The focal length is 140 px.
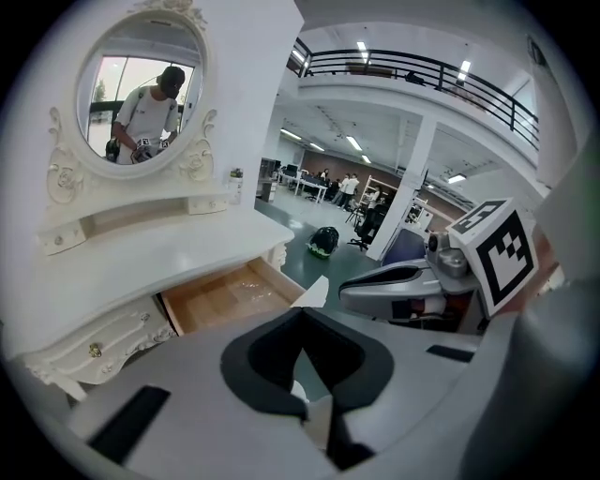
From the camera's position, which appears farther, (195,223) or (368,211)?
(368,211)

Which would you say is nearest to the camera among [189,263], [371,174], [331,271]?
[189,263]

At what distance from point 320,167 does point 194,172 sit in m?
5.628

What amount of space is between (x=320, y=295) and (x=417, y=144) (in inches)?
94.60

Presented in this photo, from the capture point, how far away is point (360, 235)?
110.43 inches

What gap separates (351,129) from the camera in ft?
11.055

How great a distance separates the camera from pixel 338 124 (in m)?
3.260

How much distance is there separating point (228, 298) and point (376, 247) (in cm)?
238.1

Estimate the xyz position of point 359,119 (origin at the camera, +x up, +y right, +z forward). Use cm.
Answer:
(295.6, 143.5, 265.1)

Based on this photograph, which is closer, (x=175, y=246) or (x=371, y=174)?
(x=175, y=246)

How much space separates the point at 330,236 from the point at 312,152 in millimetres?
4978

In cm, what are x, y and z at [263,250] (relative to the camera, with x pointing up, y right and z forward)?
(-3.2, -11.4, 42.8)

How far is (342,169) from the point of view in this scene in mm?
5061

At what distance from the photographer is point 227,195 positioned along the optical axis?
547 millimetres

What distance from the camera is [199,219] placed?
1.493 feet

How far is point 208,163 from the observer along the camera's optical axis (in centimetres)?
50.3

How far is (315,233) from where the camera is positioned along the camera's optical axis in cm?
182.2

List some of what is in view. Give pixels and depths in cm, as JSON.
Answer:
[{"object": "drawer", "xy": [230, 292], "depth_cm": 40.2}]
